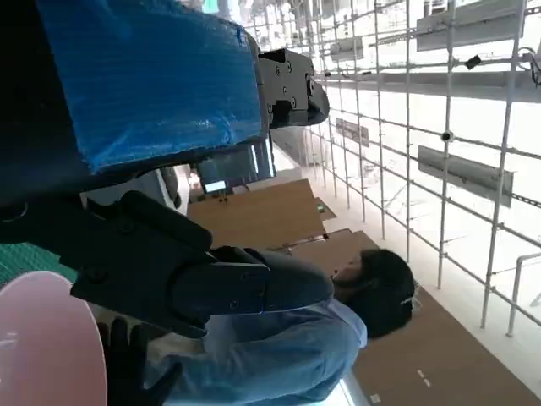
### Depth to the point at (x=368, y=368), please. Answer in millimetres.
Approximately 2357 millimetres.

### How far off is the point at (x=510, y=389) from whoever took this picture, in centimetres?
I'd say 214 centimetres.

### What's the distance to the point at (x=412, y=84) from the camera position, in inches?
About 131 inches.

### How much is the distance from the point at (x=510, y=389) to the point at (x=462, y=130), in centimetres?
About 197 centimetres apart.

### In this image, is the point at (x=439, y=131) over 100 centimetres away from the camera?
yes

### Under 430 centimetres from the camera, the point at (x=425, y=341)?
yes

